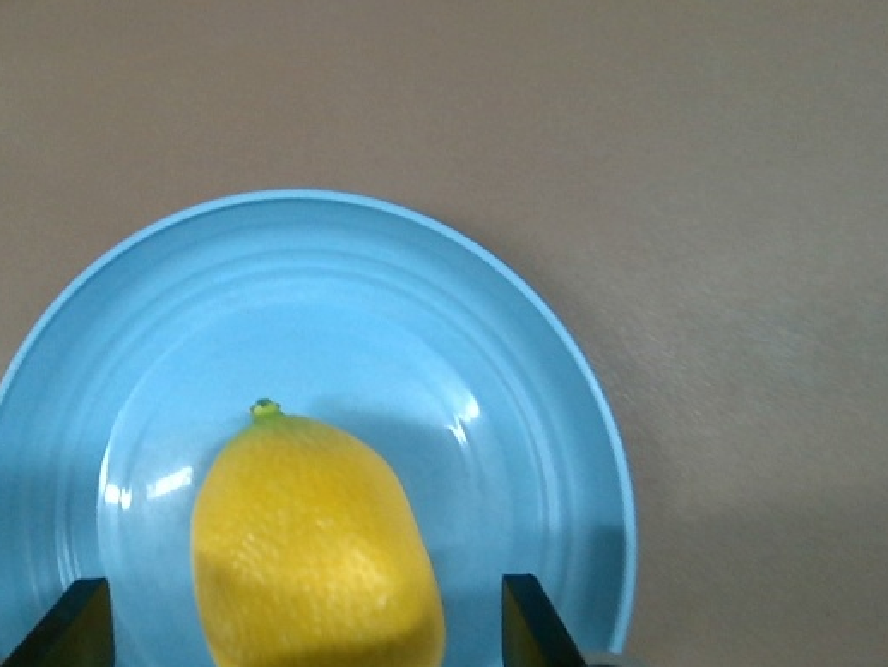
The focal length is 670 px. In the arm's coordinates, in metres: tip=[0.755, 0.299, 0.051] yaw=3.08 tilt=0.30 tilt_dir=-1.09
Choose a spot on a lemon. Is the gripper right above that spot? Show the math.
Lemon: at (319, 606)
Spot straight below the gripper: (308, 585)
Error right in the image ≈ 0.005 m
Error up in the image ≈ -0.003 m
Image right, in the arm's axes = (cos(yaw), sin(yaw)) = (cos(3.08), sin(3.08)) = (-0.998, 0.062)
Image up, in the arm's axes = (-sin(yaw), cos(yaw)) = (-0.062, -0.998)
Move = error right × image right + error up × image up = 0.005 × (-0.998, 0.062) + (-0.003) × (-0.062, -0.998) = (-0.005, 0.003) m
New position = tip + move = (0.755, 0.299) + (-0.005, 0.003) = (0.750, 0.302) m
Length of the move = √((-0.005)² + 0.003²) = 0.006 m
Lined up (within 0.02 m)? 0.006 < 0.02, so yes
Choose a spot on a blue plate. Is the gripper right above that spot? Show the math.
Blue plate: at (338, 306)
Spot straight below the gripper: (308, 585)
Error right in the image ≈ 0.001 m
Error up in the image ≈ 0.077 m
Image right, in the arm's axes = (cos(yaw), sin(yaw)) = (cos(3.08), sin(3.08)) = (-0.998, 0.062)
Image up, in the arm's axes = (-sin(yaw), cos(yaw)) = (-0.062, -0.998)
Move = error right × image right + error up × image up = 0.001 × (-0.998, 0.062) + 0.077 × (-0.062, -0.998) = (-0.006, -0.077) m
New position = tip + move = (0.755, 0.299) + (-0.006, -0.077) = (0.749, 0.222) m
Length of the move = √((-0.006)² + (-0.077)²) = 0.077 m
Lined up (within 0.02 m)? 0.077 ≥ 0.02, so no
